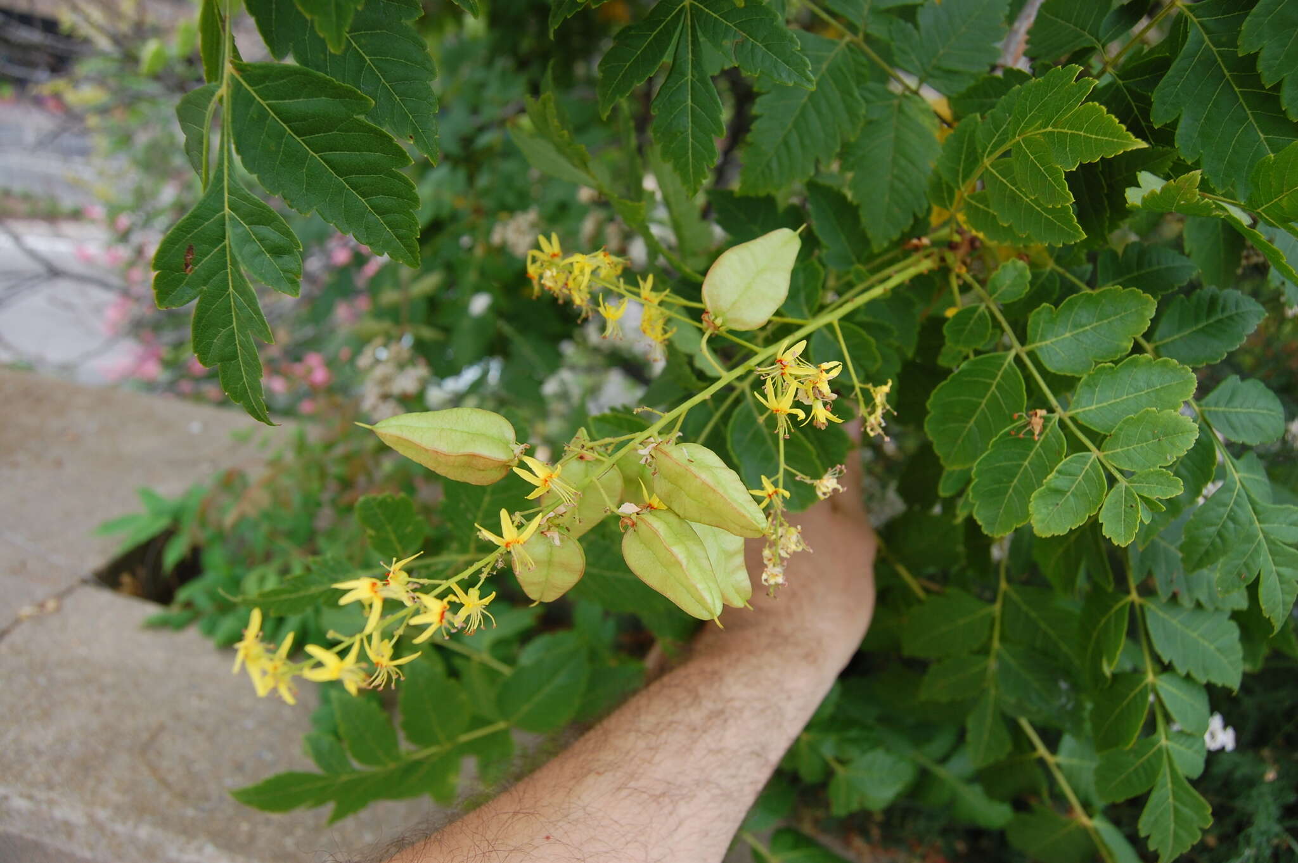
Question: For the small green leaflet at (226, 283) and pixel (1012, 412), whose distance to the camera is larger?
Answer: The more distant is pixel (1012, 412).

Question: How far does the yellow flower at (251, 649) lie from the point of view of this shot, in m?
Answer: The camera is 0.262 m from the yellow flower at (251, 649).

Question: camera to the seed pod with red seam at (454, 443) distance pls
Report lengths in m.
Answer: Estimated at 0.273 m.

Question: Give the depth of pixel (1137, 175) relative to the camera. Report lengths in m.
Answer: About 0.325 m.

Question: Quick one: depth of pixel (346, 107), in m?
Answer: Close to 0.287 m.

